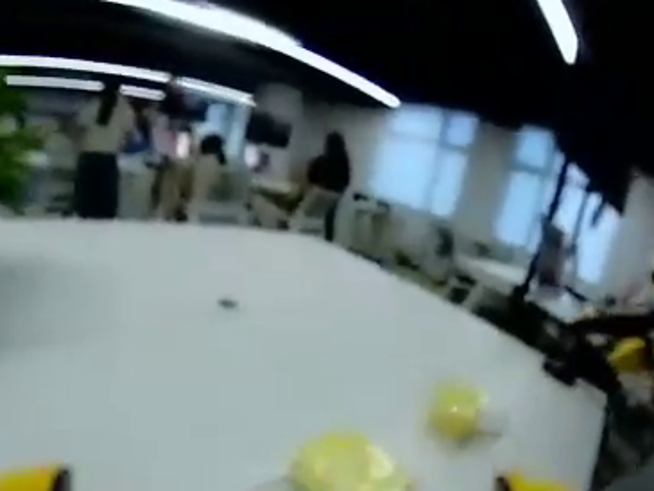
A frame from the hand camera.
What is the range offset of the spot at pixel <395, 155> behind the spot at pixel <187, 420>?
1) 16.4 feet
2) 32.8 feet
1
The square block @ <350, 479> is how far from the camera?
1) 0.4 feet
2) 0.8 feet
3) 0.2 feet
2
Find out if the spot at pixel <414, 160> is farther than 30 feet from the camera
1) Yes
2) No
2
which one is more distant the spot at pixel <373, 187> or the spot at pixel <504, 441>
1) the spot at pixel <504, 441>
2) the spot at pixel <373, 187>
2
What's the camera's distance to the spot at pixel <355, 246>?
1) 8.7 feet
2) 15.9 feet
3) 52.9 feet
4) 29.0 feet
2
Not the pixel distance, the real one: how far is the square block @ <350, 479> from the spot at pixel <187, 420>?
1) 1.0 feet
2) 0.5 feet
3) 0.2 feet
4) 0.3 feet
2
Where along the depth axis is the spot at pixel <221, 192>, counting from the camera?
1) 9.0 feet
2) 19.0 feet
1
